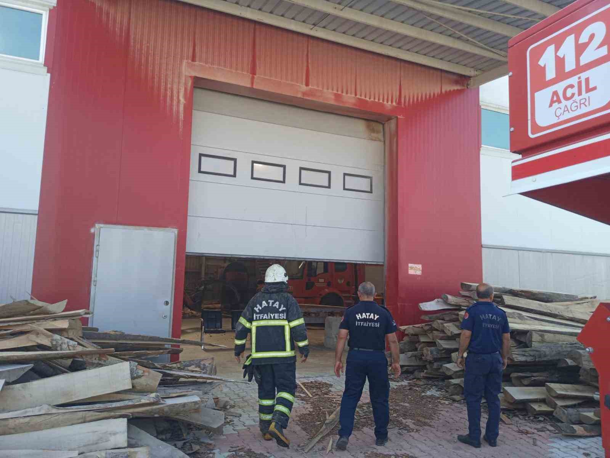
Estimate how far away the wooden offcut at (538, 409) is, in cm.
567.6
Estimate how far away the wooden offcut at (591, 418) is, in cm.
518.4
